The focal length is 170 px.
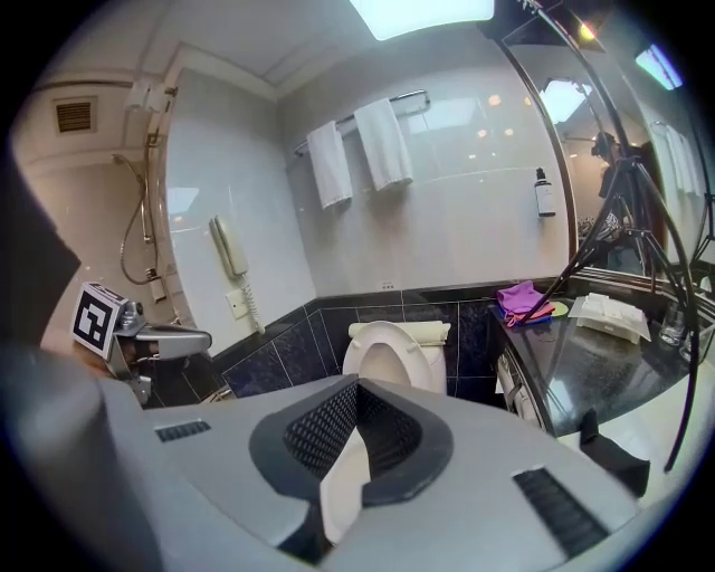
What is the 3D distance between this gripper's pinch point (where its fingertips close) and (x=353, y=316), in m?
0.750

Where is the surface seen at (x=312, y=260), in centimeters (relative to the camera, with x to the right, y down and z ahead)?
(-24.4, -15.5, 85.4)

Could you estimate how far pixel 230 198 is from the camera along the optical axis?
0.500 m

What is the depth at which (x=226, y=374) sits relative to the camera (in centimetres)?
44.7

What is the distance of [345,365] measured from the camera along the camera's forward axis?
2.166 ft

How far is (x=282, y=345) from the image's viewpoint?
681 mm

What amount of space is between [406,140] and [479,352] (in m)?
0.934

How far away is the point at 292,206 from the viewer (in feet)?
2.583

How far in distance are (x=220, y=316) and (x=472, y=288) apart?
90.7 centimetres

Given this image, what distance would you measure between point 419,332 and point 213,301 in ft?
2.453

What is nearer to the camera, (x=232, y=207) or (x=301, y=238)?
(x=232, y=207)

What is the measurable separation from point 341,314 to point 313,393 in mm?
809

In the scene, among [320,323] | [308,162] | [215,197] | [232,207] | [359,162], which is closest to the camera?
[215,197]

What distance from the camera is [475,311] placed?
60.5cm

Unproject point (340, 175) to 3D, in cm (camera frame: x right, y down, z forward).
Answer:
(-7.2, -43.4, 56.5)

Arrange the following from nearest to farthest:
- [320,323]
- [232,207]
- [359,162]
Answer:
[232,207] → [359,162] → [320,323]

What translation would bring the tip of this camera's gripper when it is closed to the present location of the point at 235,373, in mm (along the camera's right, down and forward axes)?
(-424, 236, 370)

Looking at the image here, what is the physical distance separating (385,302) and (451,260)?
0.328m

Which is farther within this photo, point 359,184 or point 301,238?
point 301,238

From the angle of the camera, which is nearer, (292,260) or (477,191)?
(477,191)

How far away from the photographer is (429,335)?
0.617 meters

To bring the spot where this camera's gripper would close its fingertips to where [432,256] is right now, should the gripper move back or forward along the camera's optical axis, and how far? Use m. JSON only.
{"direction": "forward", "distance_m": 0.509}

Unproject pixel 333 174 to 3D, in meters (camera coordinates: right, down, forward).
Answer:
(-0.098, -0.443, 0.569)

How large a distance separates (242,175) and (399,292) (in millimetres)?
827

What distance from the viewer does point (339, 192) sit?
0.580m

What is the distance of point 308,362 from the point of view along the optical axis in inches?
32.02

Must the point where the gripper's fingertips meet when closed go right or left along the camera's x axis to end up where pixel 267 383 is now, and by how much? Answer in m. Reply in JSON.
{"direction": "left", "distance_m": 0.364}
